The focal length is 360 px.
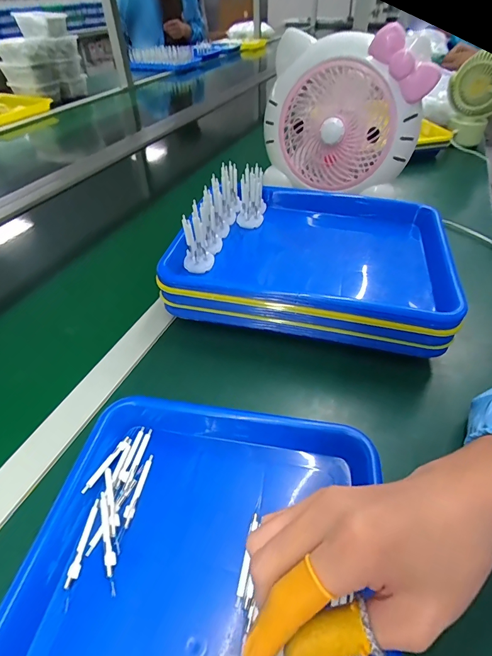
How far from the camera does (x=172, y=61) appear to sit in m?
1.35

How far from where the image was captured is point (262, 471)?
32.7cm

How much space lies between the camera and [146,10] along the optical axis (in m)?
1.48

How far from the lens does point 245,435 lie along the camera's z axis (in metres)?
0.33

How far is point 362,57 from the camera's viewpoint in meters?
0.48

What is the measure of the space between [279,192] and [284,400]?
11.48 inches

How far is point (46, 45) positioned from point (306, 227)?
1.08m

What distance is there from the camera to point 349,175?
0.59 meters

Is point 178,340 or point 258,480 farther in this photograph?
point 178,340

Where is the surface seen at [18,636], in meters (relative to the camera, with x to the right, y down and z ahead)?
(-0.146, 0.198, 0.233)

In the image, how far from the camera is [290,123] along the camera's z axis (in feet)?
1.96

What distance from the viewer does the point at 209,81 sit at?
1455mm

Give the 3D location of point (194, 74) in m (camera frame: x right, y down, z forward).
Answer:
(-0.187, -0.914, 1.309)

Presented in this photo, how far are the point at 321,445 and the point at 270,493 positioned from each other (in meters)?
0.06

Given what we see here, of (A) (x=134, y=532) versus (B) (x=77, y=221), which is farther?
(B) (x=77, y=221)

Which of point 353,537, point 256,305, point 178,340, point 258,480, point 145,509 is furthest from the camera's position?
point 178,340

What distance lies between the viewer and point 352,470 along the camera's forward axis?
31.7 cm

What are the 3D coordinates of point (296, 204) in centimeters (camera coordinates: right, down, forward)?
(7.3, -18.0, 52.7)

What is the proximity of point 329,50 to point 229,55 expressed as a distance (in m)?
1.08

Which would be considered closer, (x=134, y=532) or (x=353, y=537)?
(x=353, y=537)

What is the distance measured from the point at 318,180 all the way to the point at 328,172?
0.02m

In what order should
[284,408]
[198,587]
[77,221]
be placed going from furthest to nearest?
[77,221], [284,408], [198,587]

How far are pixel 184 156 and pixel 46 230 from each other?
0.88 meters
